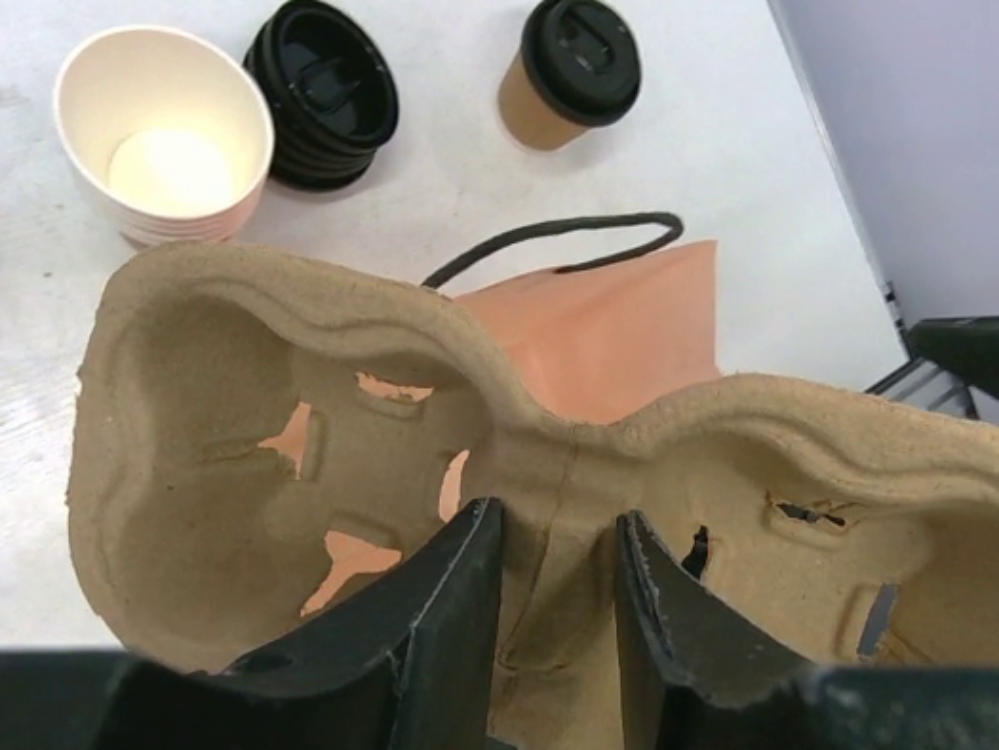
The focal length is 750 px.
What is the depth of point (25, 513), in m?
0.421
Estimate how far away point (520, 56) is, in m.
0.502
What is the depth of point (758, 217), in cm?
68.4
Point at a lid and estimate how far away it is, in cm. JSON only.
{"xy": [579, 46], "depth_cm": 48.8}
